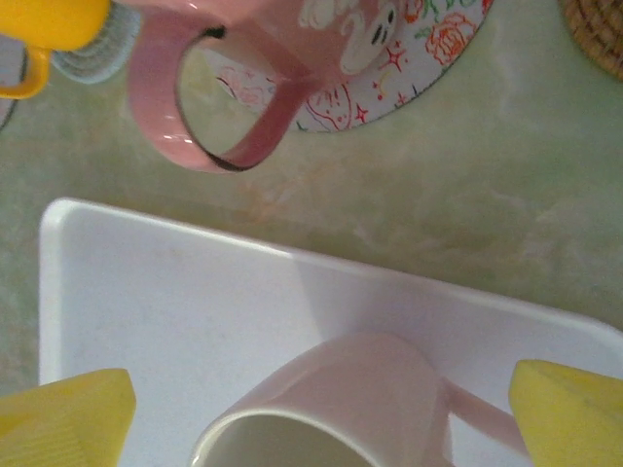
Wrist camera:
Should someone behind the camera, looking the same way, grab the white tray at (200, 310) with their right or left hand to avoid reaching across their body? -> left
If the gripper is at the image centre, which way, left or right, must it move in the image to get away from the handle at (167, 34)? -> right
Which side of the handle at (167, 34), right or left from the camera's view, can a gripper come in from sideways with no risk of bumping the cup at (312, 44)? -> left
